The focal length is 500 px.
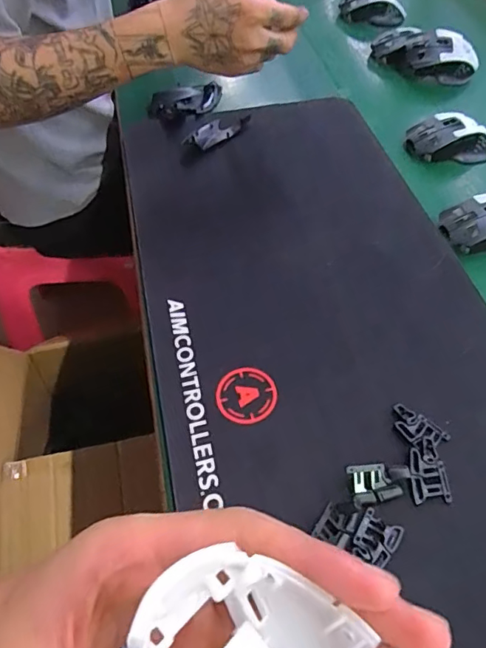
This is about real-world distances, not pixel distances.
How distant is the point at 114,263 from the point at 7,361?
0.763ft

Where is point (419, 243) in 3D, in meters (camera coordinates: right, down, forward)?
(0.181, -0.083, 0.494)

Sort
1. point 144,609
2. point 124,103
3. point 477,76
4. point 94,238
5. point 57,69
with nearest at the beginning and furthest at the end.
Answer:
point 144,609 < point 57,69 < point 124,103 < point 94,238 < point 477,76

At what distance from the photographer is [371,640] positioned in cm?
14.3

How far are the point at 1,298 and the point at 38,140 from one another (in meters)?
0.38

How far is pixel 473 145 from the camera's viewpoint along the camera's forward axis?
22.99 inches

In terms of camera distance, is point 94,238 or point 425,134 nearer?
point 425,134

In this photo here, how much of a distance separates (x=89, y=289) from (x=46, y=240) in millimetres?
597

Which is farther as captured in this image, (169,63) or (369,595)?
(169,63)

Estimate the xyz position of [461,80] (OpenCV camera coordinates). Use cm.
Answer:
(33.4, -37.1, 71.4)

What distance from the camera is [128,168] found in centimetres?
57.9

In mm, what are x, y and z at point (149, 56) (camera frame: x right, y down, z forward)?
(-93, -266, 480)

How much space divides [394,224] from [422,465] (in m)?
0.26

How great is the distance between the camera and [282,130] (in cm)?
59.6

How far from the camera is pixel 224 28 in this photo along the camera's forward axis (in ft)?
1.52

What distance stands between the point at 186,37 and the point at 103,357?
47.8 centimetres

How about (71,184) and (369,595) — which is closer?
(369,595)

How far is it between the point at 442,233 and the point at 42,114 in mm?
430

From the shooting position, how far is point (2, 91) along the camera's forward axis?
1.483 ft

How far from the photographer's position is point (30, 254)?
85.8 centimetres

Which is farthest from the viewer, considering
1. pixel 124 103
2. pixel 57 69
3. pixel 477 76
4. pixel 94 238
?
pixel 477 76

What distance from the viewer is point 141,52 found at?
476 millimetres

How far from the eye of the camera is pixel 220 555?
0.483 feet
